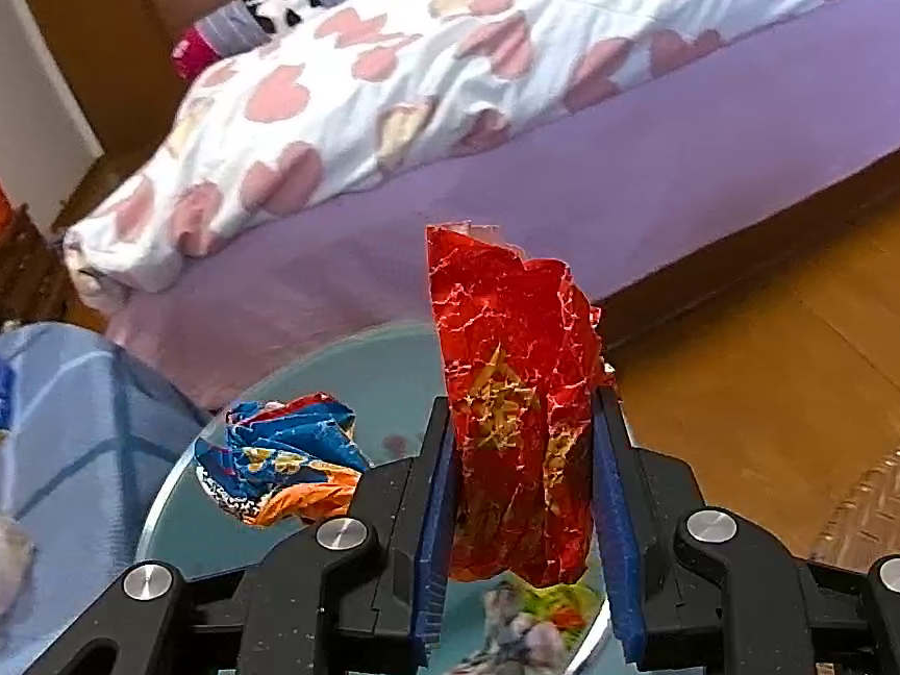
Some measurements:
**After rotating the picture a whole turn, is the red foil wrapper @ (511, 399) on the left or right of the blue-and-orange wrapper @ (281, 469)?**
Right

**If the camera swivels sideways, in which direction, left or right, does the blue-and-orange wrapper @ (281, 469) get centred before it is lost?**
Left

